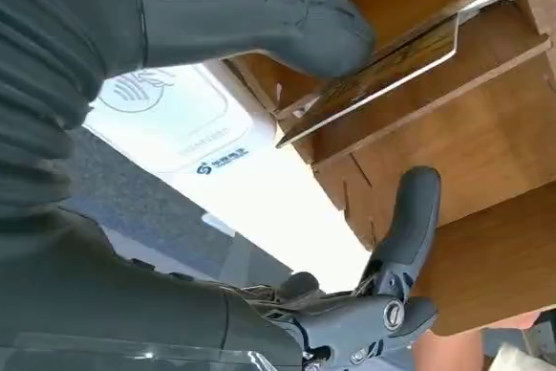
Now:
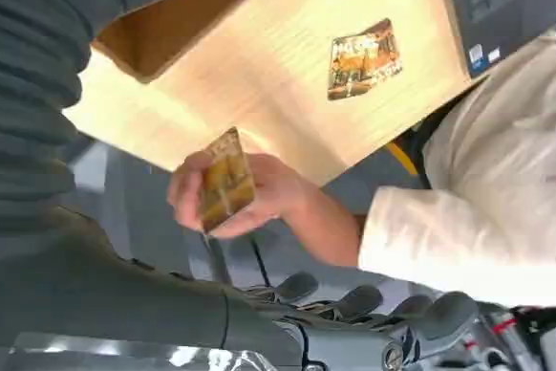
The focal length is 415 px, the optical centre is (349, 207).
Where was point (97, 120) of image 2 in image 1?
[306, 253]
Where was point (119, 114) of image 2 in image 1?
[326, 251]
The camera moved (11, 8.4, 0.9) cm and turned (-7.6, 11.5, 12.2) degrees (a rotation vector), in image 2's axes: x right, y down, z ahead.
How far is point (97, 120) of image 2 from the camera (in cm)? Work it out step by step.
Same point in image 1: (306, 253)
Lens distortion: small
Without the rotation = (306, 253) rotated by (7.6, -11.5, -12.2) degrees = (225, 216)
Shift in x = 225 − 97 = 128 px
Pixels from centre = 225 − 349 = -124 px
Depth = (focal length × move right − pixels from centre × move ahead) ÷ shift = (415 × 11 − (-124) × 0.9) ÷ 128 = (4565 − (-111.6)) ÷ 128 = 4676.6 ÷ 128 = 36.5 cm
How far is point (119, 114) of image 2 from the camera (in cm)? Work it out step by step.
Same point in image 1: (326, 251)
Lens distortion: small
Without the rotation = (326, 251) rotated by (7.6, -11.5, -12.2) degrees = (246, 209)
Shift in x = 246 − 119 = 127 px
Pixels from centre = 246 − 349 = -103 px
Depth = (focal length × move right − pixels from centre × move ahead) ÷ shift = (415 × 11 − (-103) × 0.9) ÷ 127 = (4565 − (-92.7)) ÷ 127 = 4657.7 ÷ 127 = 36.7 cm
